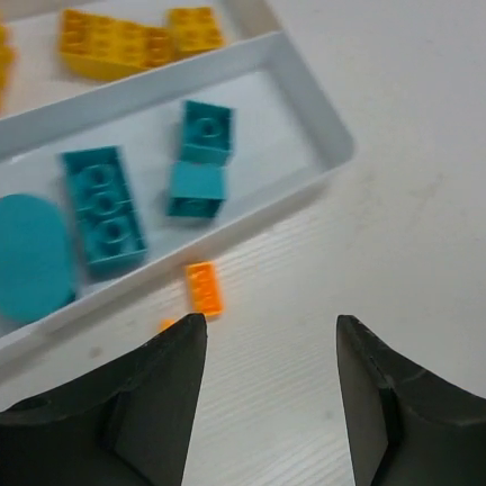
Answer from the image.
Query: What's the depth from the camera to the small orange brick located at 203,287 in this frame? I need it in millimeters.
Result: 260 millimeters
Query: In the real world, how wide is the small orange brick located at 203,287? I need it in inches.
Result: 0.8 inches
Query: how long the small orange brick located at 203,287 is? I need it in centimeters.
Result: 3.3 centimeters
